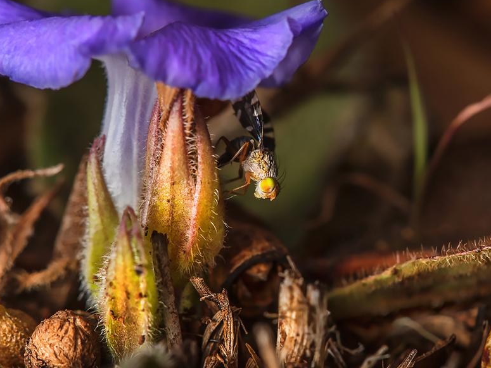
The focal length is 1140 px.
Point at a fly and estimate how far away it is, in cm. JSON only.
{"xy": [253, 149], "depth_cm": 7.6}
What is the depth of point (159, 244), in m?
0.069
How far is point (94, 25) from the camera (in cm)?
6.6
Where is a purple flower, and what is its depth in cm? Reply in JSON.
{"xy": [135, 55], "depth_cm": 6.4}
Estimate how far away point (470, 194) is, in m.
0.100
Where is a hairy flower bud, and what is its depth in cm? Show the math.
Location: (182, 184)
Edge pixels: (172, 88), (187, 281)
Size in pixels = sqrt((187 - 172)^2 + (281 - 88)^2) = 194 px
True size ≈ 1.2 cm
Distance = focal length * true size / size in pixels = 1140 * 1.2 / 194 = 7.1 cm
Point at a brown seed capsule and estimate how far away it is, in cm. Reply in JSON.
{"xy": [63, 342], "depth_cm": 6.8}
